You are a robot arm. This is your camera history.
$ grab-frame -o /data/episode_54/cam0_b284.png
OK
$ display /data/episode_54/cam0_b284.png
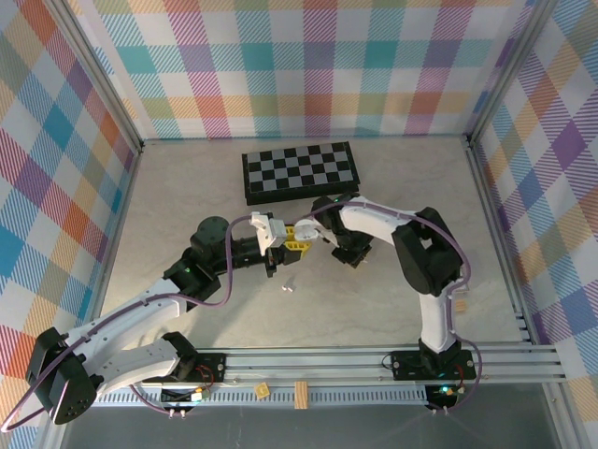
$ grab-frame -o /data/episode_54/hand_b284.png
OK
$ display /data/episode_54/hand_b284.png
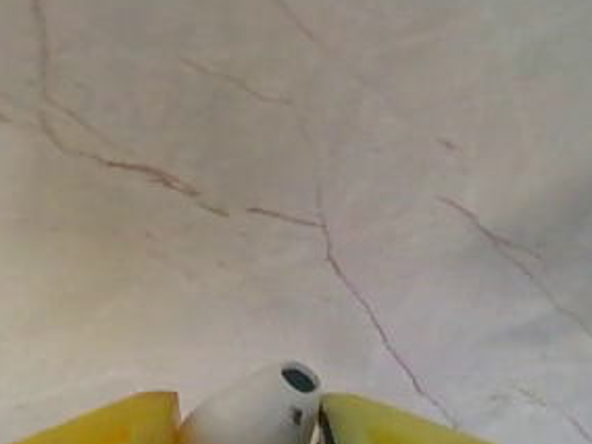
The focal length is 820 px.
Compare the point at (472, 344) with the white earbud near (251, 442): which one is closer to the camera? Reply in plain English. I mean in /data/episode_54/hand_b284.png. Closer: the white earbud near (251, 442)
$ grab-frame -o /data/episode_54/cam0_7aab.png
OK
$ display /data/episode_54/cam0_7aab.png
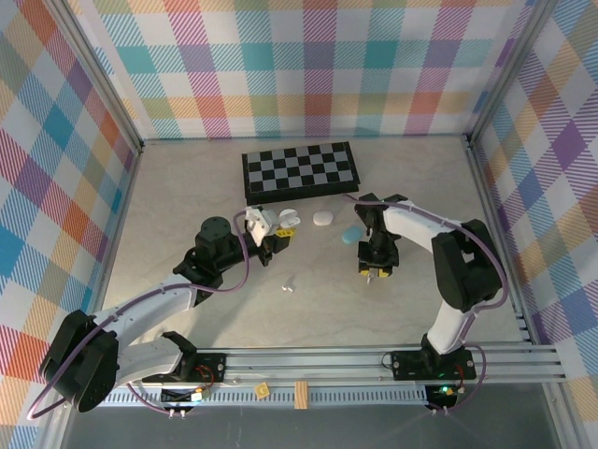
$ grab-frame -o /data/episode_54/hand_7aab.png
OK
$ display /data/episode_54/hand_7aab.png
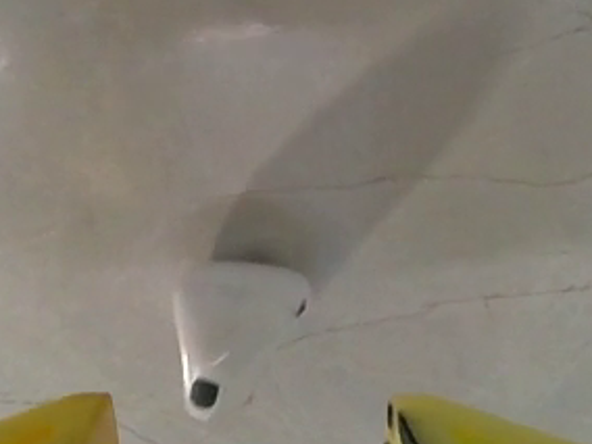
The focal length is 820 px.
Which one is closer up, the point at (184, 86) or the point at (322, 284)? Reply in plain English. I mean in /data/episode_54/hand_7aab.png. The point at (184, 86), by the look of it.
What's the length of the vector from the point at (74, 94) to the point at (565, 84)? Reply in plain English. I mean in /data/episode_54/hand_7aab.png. roughly 0.053 metres
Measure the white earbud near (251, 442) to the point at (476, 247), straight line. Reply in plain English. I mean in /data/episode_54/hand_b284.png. Close to 0.039 metres.
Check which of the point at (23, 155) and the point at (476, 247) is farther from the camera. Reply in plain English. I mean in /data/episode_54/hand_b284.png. The point at (476, 247) sits farther back.
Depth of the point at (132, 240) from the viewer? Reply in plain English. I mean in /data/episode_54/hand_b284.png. Around 0.090 metres.
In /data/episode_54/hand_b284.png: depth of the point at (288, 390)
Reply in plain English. Its depth is about 0.088 metres.
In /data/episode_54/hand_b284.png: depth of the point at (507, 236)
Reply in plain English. About 0.108 metres.
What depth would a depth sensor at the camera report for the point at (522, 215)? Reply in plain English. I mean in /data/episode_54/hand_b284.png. 0.105 metres from the camera.
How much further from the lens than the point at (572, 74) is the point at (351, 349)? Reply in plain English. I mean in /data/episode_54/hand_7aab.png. About 0.030 metres.
